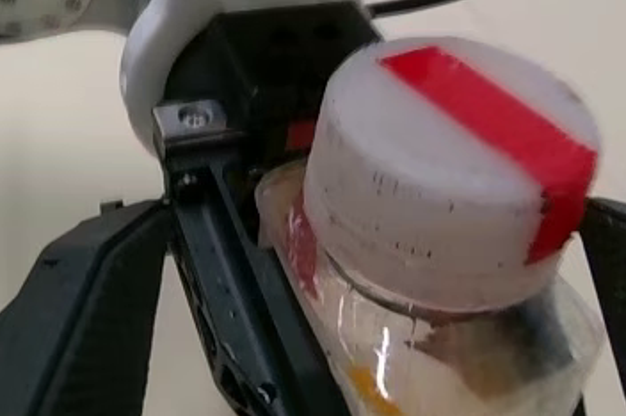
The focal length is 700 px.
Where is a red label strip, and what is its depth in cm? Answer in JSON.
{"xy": [520, 134], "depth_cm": 9.2}
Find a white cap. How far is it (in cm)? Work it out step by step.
Location: (452, 160)
Opposite edges: (317, 134), (581, 213)
Size in pixels = √((581 - 317)² + (213 - 134)²) = 276 px
Real size ≈ 3.7 cm
Depth = focal length × real size / size in pixels = 700 × 3.7 / 276 = 9.4 cm
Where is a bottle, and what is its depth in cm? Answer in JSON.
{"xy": [429, 214], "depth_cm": 8.6}
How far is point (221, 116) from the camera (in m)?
0.138
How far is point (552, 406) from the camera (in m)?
0.108
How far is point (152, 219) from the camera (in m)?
0.089
